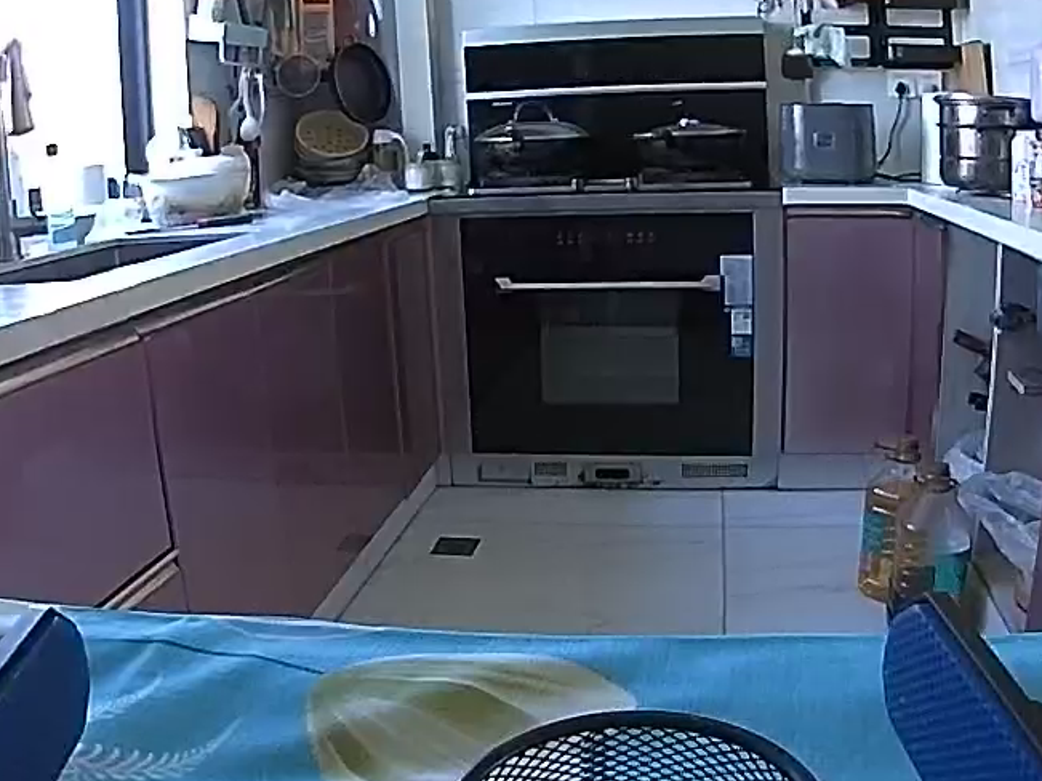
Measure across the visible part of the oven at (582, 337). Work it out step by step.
Actual span: about 87.4 cm
Edge pixels: (442, 337), (780, 337)
Span in pixels = 780 - 442 = 338 px
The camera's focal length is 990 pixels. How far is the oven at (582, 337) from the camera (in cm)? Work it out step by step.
Depth = focal length * actual span / span in pixels = 990 * 87.4 / 338 = 256.0 cm
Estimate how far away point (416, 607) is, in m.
2.007
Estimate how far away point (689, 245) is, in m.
2.404
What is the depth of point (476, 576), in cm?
214.2
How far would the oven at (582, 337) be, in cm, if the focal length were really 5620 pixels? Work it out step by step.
Depth = focal length * actual span / span in pixels = 5620 * 87.4 / 338 = 1453.2 cm
